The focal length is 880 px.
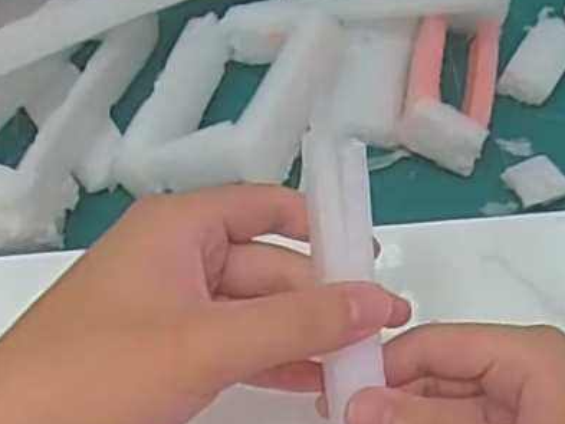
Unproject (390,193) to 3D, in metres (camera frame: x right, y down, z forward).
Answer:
(0.058, -0.010, 0.470)

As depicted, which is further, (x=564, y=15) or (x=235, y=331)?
(x=564, y=15)

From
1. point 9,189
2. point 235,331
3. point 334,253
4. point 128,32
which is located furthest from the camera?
point 128,32

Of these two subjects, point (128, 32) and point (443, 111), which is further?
point (128, 32)

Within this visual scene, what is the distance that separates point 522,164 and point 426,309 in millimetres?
92

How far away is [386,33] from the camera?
50.8 centimetres

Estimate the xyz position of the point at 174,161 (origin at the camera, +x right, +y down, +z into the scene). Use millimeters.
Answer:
(-53, -25, 443)

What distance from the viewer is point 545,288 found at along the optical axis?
0.410 meters

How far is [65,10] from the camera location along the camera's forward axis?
45.9 centimetres

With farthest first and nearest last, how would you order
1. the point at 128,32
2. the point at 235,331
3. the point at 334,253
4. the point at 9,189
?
the point at 128,32, the point at 9,189, the point at 334,253, the point at 235,331

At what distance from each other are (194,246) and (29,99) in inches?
10.62

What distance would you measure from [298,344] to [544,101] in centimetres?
28.7

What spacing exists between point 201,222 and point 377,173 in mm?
210

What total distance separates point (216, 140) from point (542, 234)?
0.167 m

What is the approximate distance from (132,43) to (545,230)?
25.4cm

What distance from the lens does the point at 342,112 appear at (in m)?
0.476

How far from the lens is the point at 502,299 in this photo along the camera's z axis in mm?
409

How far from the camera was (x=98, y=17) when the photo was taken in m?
0.473

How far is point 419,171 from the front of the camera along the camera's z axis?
47.1 cm

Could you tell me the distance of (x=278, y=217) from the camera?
302 millimetres

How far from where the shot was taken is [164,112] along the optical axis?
1.599ft

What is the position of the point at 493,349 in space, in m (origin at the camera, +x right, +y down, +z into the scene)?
(0.071, 0.047, 0.293)

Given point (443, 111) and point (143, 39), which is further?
point (143, 39)
